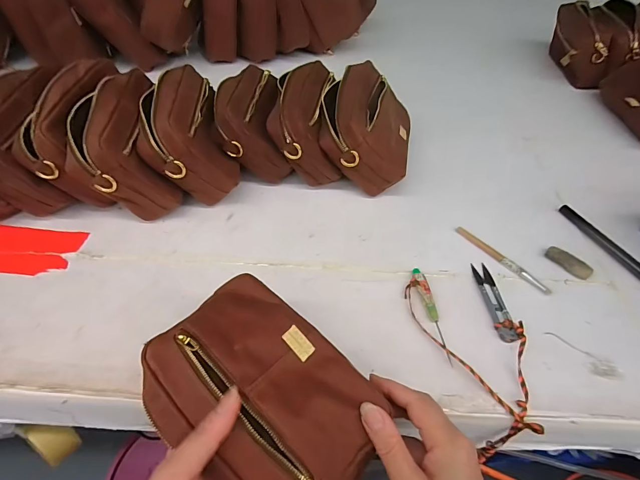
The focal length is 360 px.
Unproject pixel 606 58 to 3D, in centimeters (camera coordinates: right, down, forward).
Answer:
(59.1, -37.3, 73.8)

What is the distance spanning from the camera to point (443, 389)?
340 mm

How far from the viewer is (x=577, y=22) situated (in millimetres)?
788

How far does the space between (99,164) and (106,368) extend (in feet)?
0.714

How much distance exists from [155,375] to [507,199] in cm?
50.5

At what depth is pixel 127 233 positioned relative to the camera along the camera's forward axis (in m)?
0.454

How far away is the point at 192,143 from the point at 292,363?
0.286 meters

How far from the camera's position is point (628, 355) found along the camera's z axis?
0.369 meters

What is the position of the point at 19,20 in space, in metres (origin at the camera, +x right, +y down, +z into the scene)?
(-0.557, -0.407, 0.664)

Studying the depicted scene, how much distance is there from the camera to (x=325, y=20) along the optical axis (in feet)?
2.528

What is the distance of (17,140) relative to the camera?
409 millimetres

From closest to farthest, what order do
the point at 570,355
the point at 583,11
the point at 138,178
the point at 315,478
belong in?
the point at 315,478, the point at 570,355, the point at 138,178, the point at 583,11

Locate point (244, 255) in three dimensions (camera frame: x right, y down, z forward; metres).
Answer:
(-0.093, 0.019, 0.439)

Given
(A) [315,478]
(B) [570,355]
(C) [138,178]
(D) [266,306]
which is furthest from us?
(C) [138,178]

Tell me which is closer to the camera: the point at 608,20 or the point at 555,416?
the point at 555,416

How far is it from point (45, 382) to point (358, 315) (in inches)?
11.97

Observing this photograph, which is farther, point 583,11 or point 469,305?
point 583,11

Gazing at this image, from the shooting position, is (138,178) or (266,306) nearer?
(266,306)

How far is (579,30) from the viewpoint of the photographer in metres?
0.773

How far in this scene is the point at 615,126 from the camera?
715 millimetres

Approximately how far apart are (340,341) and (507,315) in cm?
18.7

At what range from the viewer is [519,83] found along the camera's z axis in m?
0.886

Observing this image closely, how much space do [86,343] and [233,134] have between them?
28.7 cm
